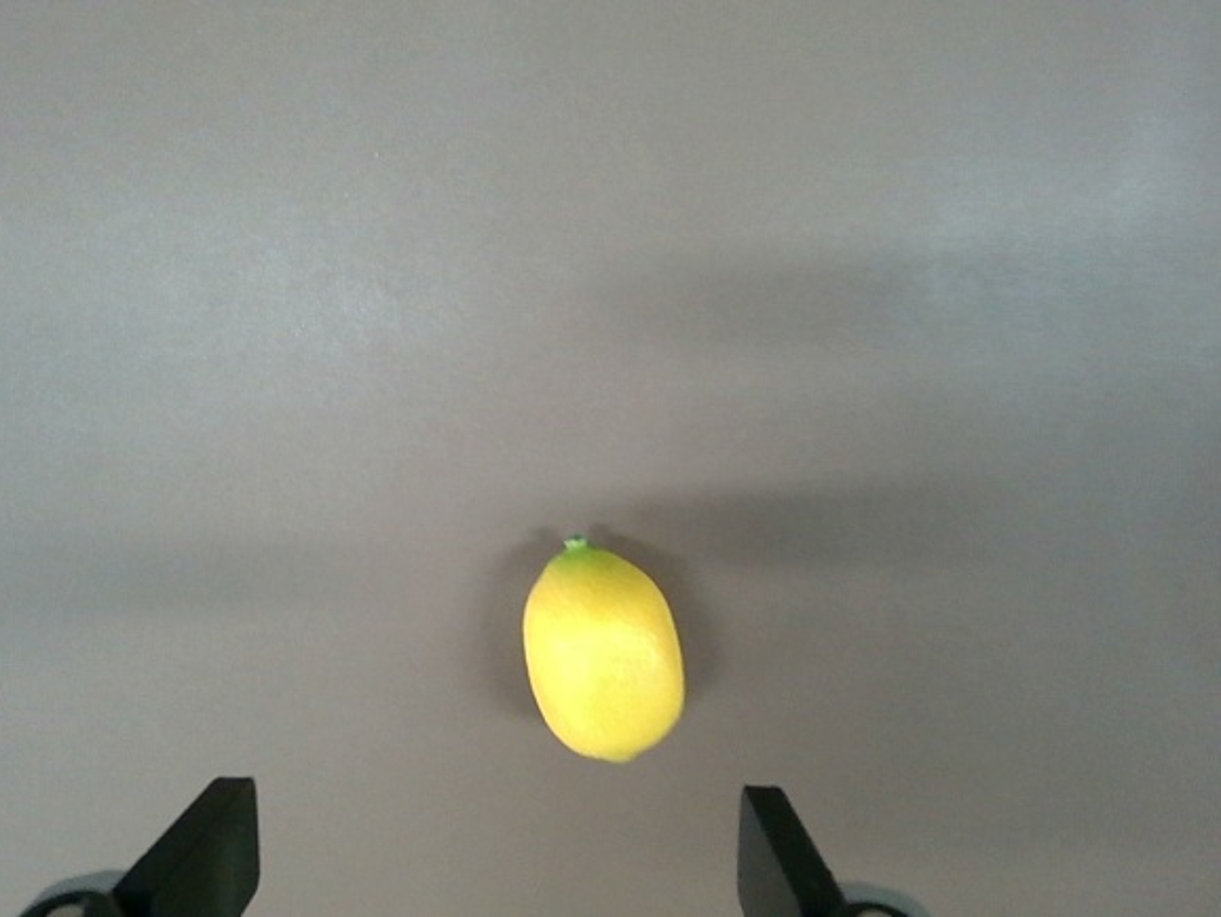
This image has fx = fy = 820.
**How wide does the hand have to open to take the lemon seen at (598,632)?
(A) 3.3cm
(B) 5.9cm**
(B) 5.9cm

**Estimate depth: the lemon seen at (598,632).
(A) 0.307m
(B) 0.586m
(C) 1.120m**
(A) 0.307m

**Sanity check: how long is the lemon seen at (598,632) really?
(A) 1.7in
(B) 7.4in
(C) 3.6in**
(C) 3.6in

